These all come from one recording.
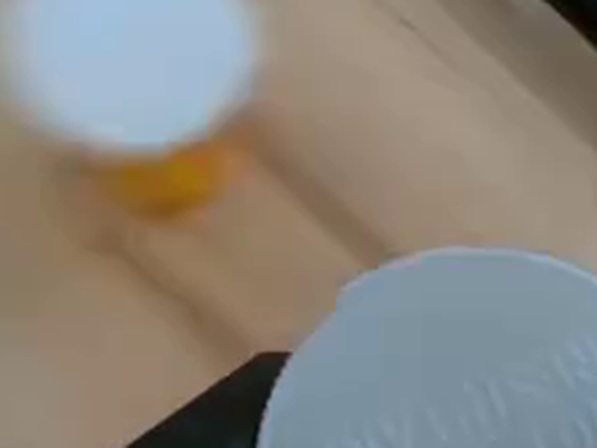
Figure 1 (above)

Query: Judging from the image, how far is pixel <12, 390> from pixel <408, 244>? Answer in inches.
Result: ~4.1 inches
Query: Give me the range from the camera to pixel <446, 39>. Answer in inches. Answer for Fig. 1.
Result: ~9.5 inches
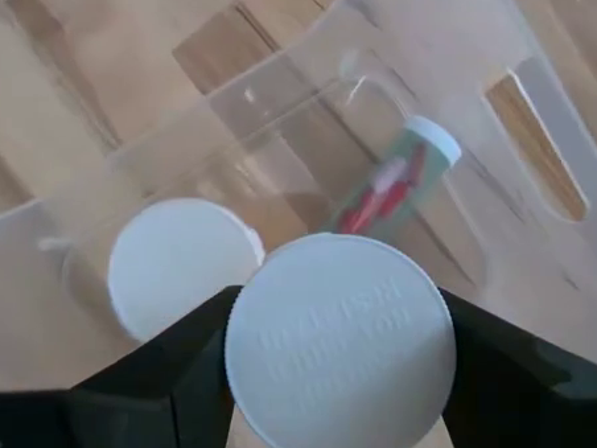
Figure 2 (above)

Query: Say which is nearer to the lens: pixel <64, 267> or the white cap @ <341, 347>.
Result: The white cap @ <341, 347>
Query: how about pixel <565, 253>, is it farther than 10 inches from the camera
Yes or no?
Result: No
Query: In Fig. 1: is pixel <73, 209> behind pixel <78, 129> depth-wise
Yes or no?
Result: Yes
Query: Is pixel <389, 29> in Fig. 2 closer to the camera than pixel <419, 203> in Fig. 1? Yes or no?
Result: Yes
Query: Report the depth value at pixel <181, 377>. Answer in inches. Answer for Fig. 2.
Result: ~2.4 inches
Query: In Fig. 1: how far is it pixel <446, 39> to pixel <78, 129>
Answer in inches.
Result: ~4.7 inches
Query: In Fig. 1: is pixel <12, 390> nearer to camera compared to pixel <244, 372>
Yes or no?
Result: No
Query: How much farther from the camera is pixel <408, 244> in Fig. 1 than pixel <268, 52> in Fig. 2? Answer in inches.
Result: 1.4 inches
